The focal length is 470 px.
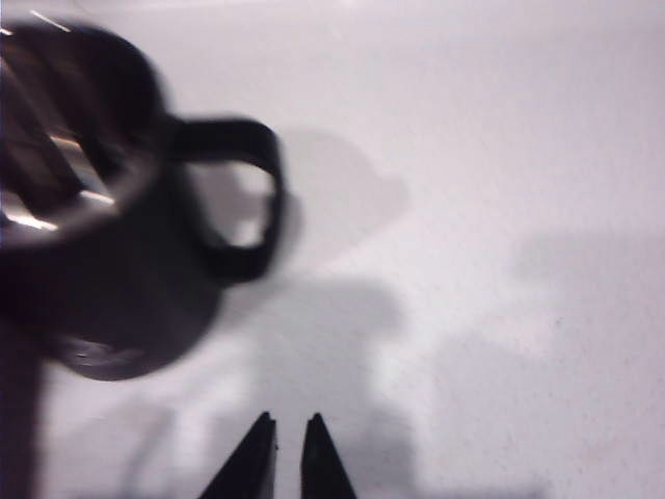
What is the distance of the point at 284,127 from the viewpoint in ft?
0.957

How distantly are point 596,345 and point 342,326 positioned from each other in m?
0.121

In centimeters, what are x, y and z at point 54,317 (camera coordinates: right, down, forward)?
(-8.9, 2.2, 14.9)

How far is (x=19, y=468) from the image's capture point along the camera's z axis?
0.183 metres

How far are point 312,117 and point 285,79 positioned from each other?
0.040 m

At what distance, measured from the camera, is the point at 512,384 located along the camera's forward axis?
21.3cm

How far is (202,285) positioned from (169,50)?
0.208 m

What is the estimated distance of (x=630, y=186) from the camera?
0.279m

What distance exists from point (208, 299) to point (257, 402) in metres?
0.049

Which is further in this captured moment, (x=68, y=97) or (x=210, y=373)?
(x=210, y=373)

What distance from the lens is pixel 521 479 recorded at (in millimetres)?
192

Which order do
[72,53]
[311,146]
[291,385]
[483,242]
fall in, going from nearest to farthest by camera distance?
[72,53], [291,385], [483,242], [311,146]

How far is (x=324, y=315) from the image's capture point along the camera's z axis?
0.227m

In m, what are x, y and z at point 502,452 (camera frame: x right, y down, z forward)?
(0.068, 0.085, 0.197)

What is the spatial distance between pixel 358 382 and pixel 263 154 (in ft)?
0.372

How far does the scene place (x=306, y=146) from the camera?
28.4 cm

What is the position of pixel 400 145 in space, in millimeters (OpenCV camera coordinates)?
(38, -63, 288)

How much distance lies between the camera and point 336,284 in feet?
0.773

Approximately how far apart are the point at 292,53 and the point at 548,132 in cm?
17.8

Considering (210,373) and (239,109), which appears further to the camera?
(239,109)

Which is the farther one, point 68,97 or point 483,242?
point 483,242

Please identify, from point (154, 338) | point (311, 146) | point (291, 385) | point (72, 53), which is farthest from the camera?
point (311, 146)

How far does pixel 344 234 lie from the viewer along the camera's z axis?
0.252 metres
